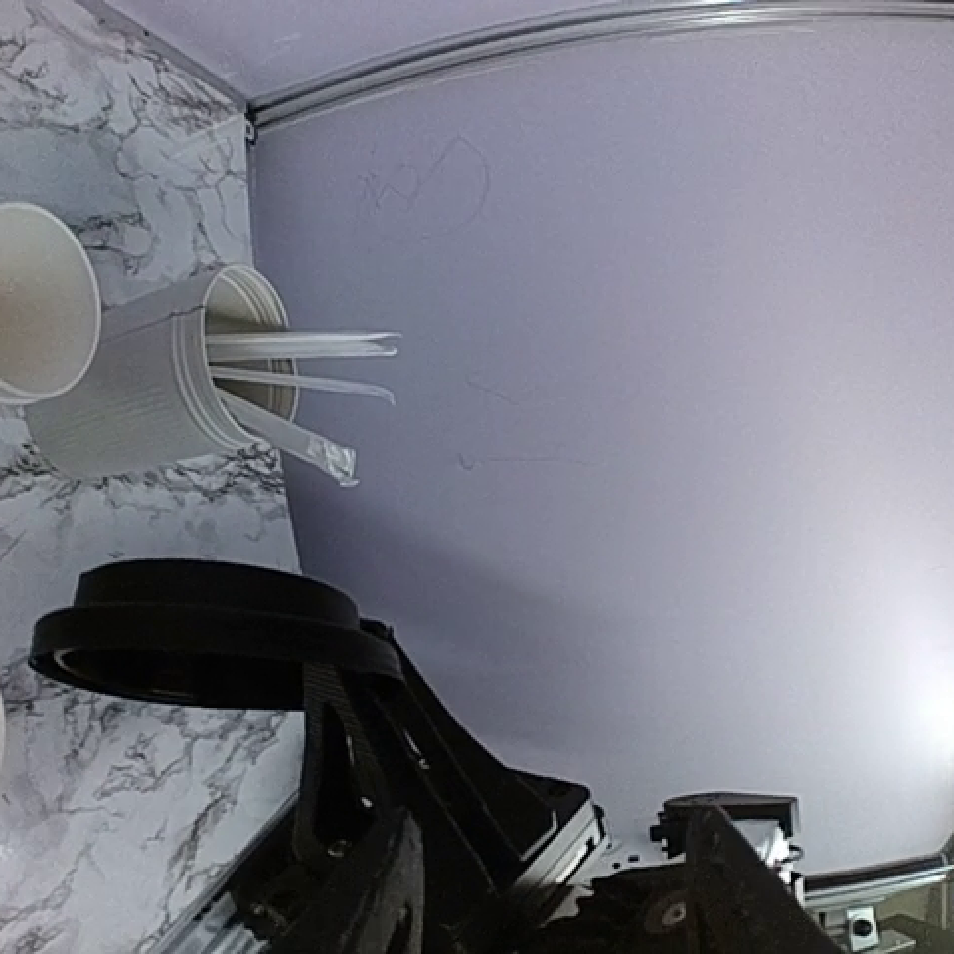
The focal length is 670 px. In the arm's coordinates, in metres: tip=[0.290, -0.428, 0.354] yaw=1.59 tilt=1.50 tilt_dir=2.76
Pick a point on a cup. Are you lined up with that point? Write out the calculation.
Cup: at (2, 328)
Where the gripper would land if lowered vertically: left of the picture
Offset right in the picture: about -0.025 m, ignoring height (the point only appears right of the landing spot because of the viewpoint)
Offset up in the picture: about 0.215 m
Picture right, in the arm's axes = (cos(yaw), sin(yaw)) = (cos(1.59), sin(1.59)) = (-0.019, 1.000)
Picture up, in the arm's axes = (-sin(yaw), cos(yaw)) = (-1.000, -0.019)
Move = offset right * picture right + offset up * picture up = -0.025 * (-0.019, 1.000) + 0.215 * (-1.000, -0.019) = (-0.215, -0.029) m
Goal = tip + move = (0.290, -0.428) + (-0.215, -0.029) = (0.075, -0.457) m
Distance to move = sqrt((-0.215)^2 + (-0.029)^2) = 0.217 m
Lined up (within 0.02 m)? 0.217 >= 0.02, so no
